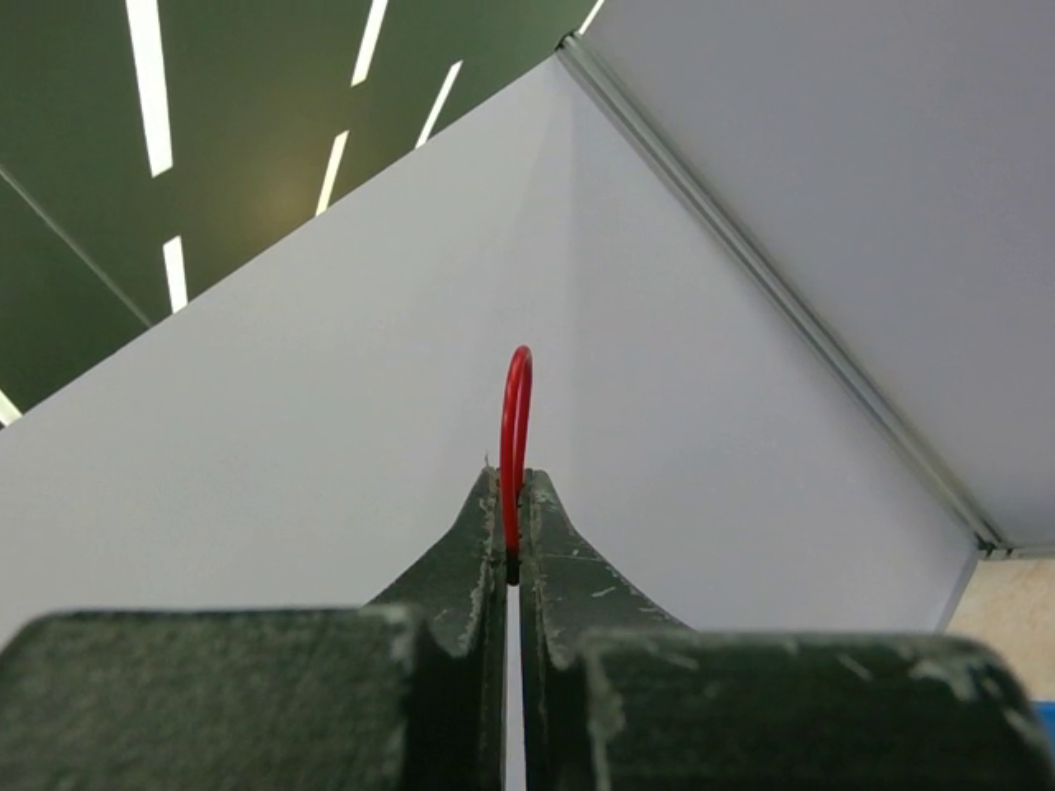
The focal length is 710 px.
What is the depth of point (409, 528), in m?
0.752
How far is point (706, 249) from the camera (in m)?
1.006
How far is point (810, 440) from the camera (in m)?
0.985
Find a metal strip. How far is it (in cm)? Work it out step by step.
Location: (599, 81)
Opposite edges: (564, 40), (998, 547)
Size in pixels = √((998 - 564)² + (547 - 40)²) = 667 px
Physical size ≈ 96.5 cm
Distance from the camera = focal length · physical size / size in pixels = 710 · 96.5 / 667 = 102.7 cm
